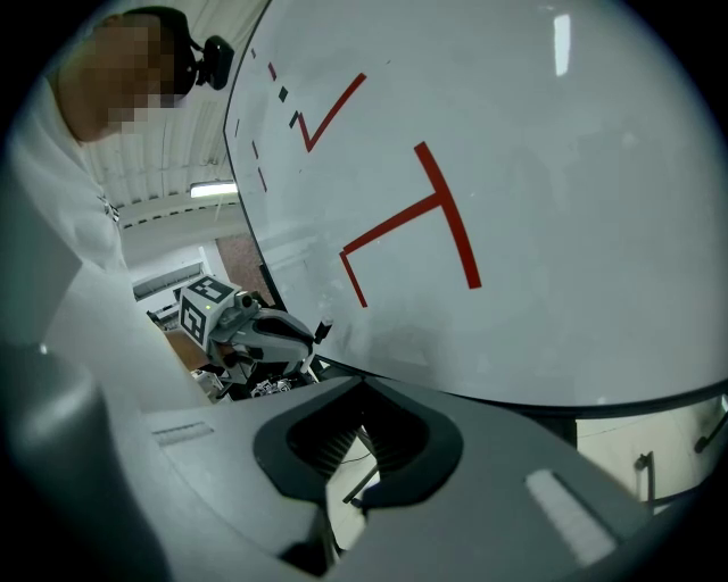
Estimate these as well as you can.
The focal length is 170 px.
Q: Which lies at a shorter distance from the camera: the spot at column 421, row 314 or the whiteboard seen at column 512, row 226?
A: It looks like the whiteboard seen at column 512, row 226 is nearer.
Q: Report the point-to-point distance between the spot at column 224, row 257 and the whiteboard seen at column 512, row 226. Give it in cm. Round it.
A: roughly 563 centimetres
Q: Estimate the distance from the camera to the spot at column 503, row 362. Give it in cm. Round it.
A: Approximately 13 centimetres.
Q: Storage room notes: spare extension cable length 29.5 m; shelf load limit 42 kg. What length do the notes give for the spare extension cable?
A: 29.5 m
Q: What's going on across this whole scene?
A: A large whiteboard with bold red strokes and a few small dark and red marks fills much of the view, seen through a fisheye lens above a grey gripper with black jaws. On the left, a person in a white top wears a dark cap with a device attached, and their face is pixelated. Below them is another grey device carrying black-and-white square markers, in a room with a pale ribbed ceiling and a bright light.
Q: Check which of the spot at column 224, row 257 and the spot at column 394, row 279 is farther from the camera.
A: It's the spot at column 224, row 257.
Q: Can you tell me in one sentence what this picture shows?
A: A wide-angle view over a gripper's dark jaws shows a large whiteboard with red lines on it, with a person in a white top and a second gripper-like device to the left.
